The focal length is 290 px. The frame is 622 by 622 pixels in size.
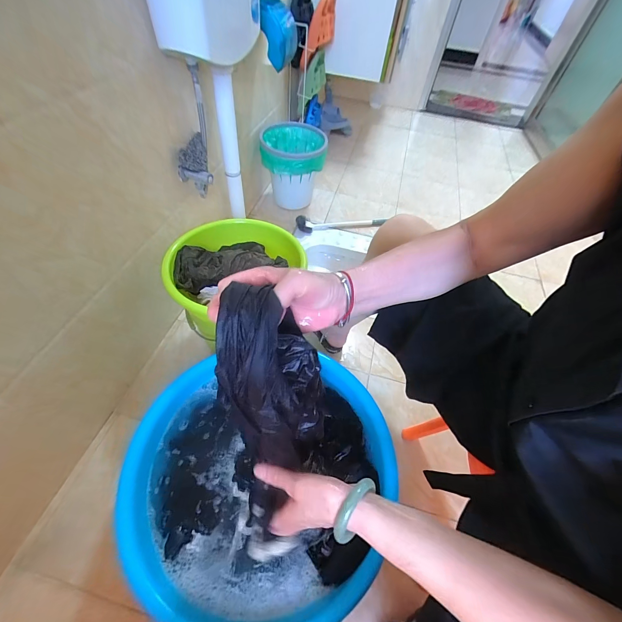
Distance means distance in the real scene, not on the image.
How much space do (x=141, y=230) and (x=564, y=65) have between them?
100.09 inches

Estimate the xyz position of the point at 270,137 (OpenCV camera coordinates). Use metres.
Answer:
(-0.161, -0.692, 1.168)

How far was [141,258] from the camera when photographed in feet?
2.338

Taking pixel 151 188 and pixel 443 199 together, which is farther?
pixel 443 199

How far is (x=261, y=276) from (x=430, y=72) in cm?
274.4

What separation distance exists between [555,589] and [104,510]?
30.96 inches

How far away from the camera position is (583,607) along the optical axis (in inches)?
8.88

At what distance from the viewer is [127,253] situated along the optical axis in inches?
25.95

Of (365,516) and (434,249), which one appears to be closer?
(365,516)

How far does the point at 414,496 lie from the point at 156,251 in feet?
2.877

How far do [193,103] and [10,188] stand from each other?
1.542 feet

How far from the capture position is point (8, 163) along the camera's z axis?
1.347 ft

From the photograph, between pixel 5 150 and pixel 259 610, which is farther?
pixel 259 610

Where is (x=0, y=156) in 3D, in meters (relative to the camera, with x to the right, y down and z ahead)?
(-0.427, -0.212, 0.404)

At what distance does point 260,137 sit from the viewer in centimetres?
108.5

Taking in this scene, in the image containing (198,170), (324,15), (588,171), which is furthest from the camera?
(324,15)

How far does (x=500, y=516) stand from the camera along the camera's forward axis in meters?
0.367

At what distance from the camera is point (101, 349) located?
0.654m

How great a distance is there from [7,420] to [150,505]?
0.278 m

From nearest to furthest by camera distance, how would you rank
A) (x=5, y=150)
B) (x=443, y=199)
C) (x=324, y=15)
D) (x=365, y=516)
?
(x=365, y=516), (x=5, y=150), (x=324, y=15), (x=443, y=199)

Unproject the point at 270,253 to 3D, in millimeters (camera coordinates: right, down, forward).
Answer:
(-111, -159, 815)

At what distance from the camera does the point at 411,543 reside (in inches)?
10.61

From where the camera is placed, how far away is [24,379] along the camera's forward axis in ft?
1.650
